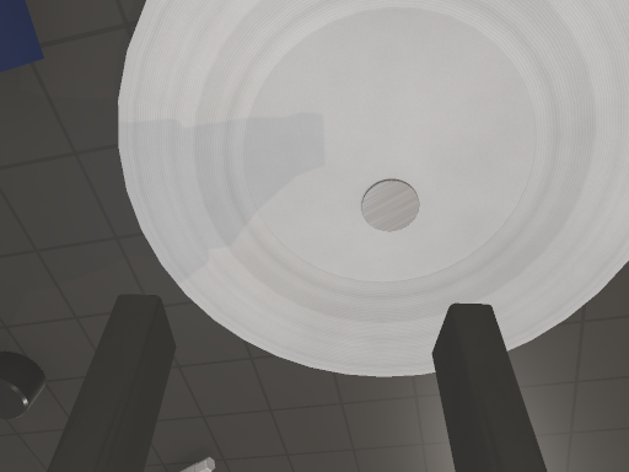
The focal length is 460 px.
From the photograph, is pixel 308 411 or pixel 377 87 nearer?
pixel 377 87

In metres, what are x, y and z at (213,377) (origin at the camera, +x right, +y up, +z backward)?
(-0.059, -0.083, -0.270)

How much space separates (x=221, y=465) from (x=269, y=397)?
0.078m

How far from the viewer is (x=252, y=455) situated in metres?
0.305

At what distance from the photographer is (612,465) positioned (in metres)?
0.289

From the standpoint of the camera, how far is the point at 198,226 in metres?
0.202

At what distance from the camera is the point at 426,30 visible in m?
0.166

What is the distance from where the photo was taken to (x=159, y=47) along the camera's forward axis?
160 millimetres

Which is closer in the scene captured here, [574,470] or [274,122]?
[274,122]

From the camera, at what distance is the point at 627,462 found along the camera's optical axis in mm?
287

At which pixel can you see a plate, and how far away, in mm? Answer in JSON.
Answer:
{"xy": [354, 111], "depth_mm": 183}

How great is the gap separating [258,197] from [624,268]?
0.567 ft

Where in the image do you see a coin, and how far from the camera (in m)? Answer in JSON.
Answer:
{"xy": [390, 204], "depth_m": 0.200}

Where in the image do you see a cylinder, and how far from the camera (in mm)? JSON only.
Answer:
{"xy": [19, 384], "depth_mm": 256}

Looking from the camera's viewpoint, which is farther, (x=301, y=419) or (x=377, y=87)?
(x=301, y=419)

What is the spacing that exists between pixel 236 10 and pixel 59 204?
0.126 metres

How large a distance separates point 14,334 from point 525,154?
0.916 feet

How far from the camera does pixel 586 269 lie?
0.196 meters

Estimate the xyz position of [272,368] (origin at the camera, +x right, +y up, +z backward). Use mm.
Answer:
(-24, -75, -263)

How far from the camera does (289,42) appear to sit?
170 mm
